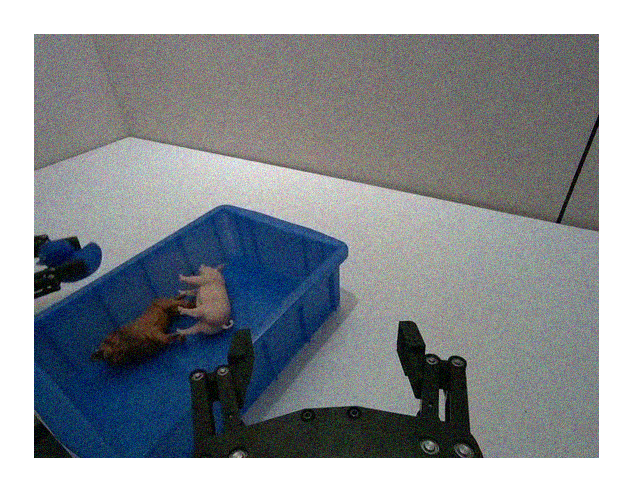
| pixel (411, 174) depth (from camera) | 539 mm |
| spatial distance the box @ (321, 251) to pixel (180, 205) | 328 mm |
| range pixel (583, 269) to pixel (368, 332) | 249 mm |
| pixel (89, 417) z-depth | 280 mm |
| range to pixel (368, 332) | 333 mm |
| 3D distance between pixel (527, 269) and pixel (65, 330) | 460 mm |
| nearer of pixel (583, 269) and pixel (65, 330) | Pixel (65, 330) |
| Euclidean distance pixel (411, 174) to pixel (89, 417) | 492 mm |
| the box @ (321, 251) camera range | 347 mm |
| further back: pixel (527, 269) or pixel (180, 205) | Pixel (180, 205) |
